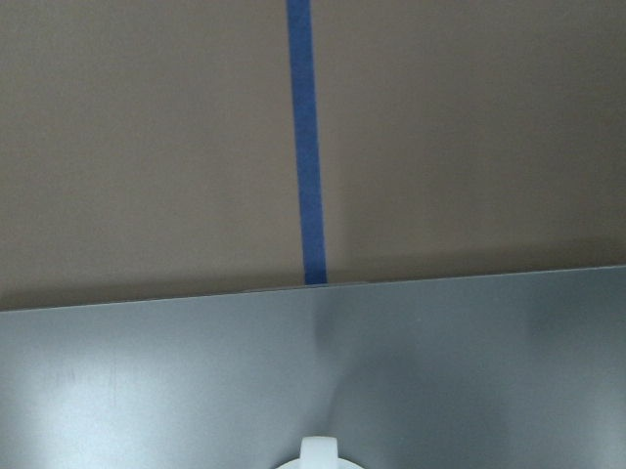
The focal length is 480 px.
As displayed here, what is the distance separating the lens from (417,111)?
20.5cm

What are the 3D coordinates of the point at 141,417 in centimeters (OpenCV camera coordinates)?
(-9.4, 8.0, 20.9)

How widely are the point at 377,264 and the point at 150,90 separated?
12.3cm

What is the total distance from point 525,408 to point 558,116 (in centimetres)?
12.8

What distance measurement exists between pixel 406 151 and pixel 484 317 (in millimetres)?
79

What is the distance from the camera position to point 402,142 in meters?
0.21

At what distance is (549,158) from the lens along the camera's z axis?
20.6 cm

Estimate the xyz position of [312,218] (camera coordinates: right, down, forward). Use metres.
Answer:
(-0.018, -0.007, 0.209)

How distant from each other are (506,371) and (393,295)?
0.06 m

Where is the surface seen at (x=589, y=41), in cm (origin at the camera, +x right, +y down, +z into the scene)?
(9.9, -8.2, 20.2)

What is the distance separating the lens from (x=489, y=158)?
0.21 meters

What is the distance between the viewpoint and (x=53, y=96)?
204 mm

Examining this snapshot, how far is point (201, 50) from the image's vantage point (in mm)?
202

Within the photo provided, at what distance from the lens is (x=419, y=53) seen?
0.20 meters

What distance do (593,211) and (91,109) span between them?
22.2 cm

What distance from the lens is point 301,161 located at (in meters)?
0.21

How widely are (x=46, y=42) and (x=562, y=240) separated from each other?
23.8 centimetres

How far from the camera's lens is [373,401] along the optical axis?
0.684ft
